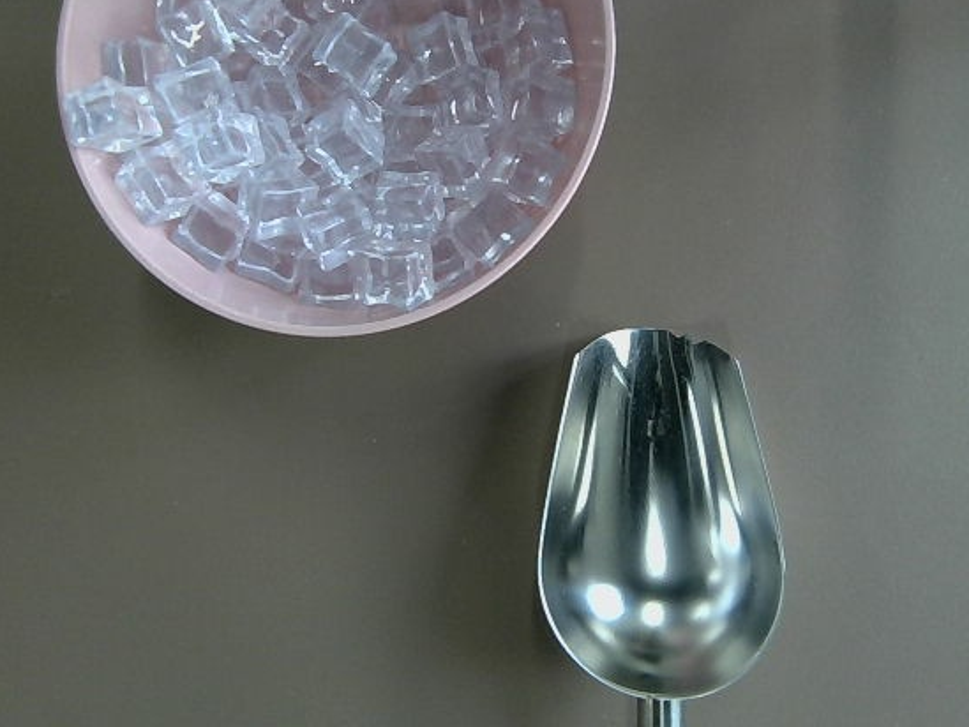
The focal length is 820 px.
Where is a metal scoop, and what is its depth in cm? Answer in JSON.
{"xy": [662, 563], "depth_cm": 34.2}
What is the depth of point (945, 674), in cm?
35.6
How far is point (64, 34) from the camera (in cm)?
29.2
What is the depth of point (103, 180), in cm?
29.3
